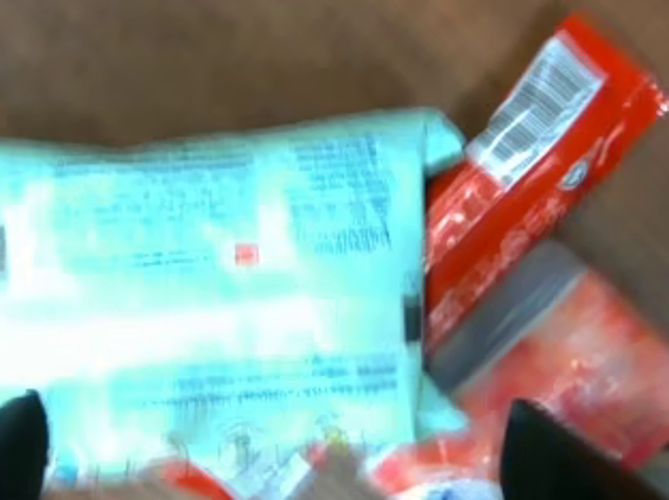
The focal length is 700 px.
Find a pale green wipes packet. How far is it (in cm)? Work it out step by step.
Pixel: (174, 283)
Opposite edges: (154, 144), (166, 458)
Span in the image = sqrt((166 - 154)**2 + (458 - 144)**2) = 314 px
True span ~ 6.2 cm
Depth = focal length * true span / span in the image = 700 * 6.2 / 314 = 13.8 cm
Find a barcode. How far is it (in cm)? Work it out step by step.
Pixel: (558, 86)
Opposite edges: (489, 171), (579, 59)
Span in the image = sqrt((579 - 489)**2 + (171 - 59)**2) = 144 px
True span ~ 3.2 cm
Depth = focal length * true span / span in the image = 700 * 3.2 / 144 = 15.6 cm
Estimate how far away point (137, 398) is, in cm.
13.5
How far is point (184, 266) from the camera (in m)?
0.134
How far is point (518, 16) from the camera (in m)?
0.160
